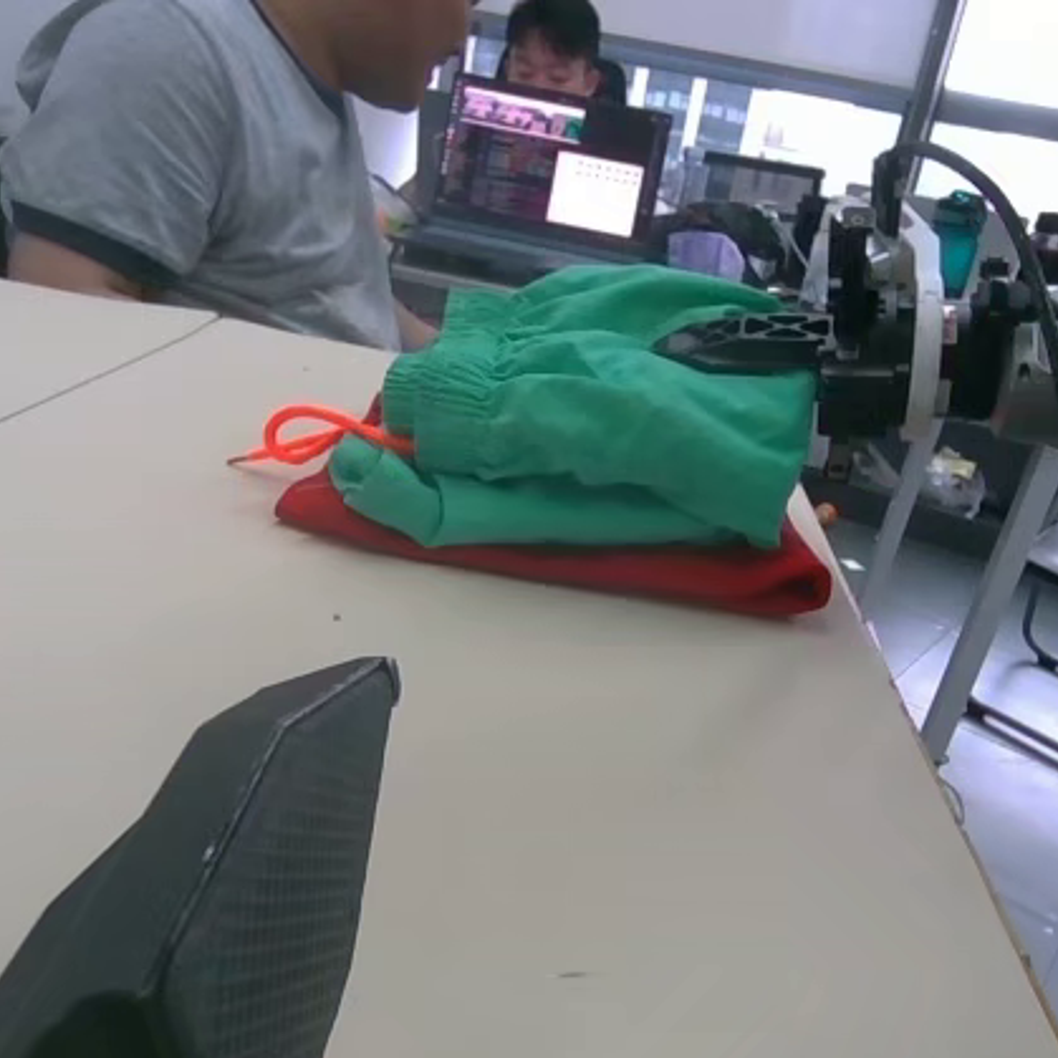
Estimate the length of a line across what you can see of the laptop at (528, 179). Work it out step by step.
Real size ≈ 30.0 cm
Opposite edges: (440, 163), (653, 203)
Size in pixels = sqrt((653 - 440)^2 + (203 - 163)^2) = 217 px
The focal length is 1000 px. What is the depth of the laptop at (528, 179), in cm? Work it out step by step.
Distance = focal length * real size / size in pixels = 1000 * 30.0 / 217 = 138.2 cm
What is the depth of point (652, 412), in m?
0.376
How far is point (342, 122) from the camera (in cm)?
91.5
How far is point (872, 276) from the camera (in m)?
0.381
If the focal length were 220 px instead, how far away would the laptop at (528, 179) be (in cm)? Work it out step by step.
Distance = focal length * real size / size in pixels = 220 * 30.0 / 217 = 30.4 cm
